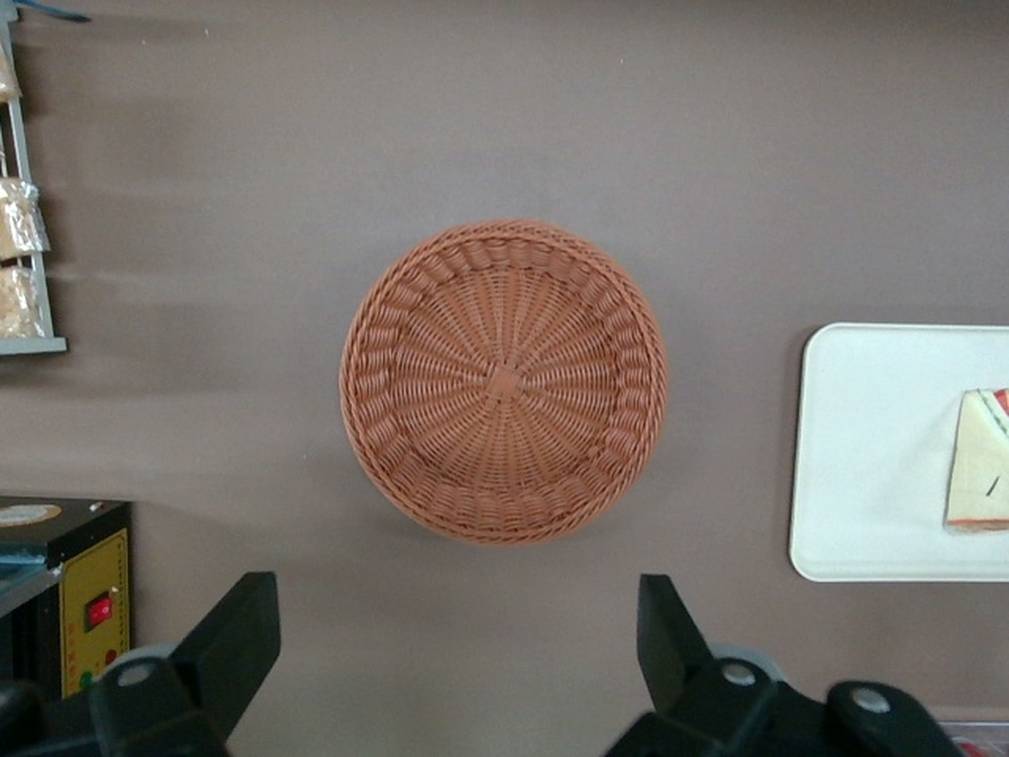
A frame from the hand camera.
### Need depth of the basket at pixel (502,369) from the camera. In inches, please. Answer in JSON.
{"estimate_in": 23}

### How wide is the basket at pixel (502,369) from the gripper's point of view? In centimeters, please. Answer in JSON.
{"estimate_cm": 29}

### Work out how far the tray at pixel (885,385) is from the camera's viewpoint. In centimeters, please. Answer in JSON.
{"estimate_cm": 61}

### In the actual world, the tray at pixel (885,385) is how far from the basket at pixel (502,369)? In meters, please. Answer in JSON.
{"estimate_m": 0.39}

